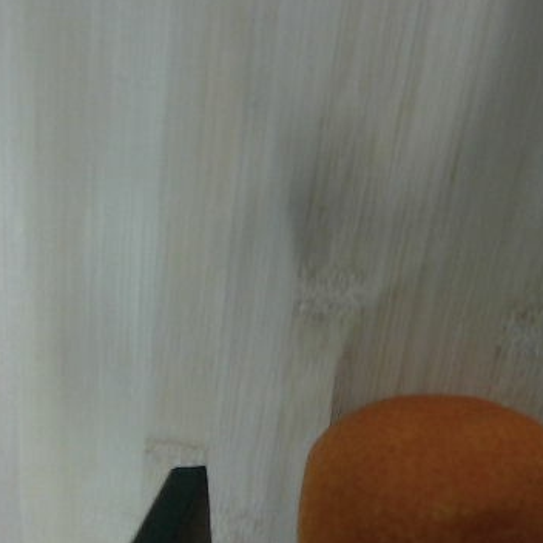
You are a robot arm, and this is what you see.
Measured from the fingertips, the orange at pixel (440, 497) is 1.4 centimeters away.
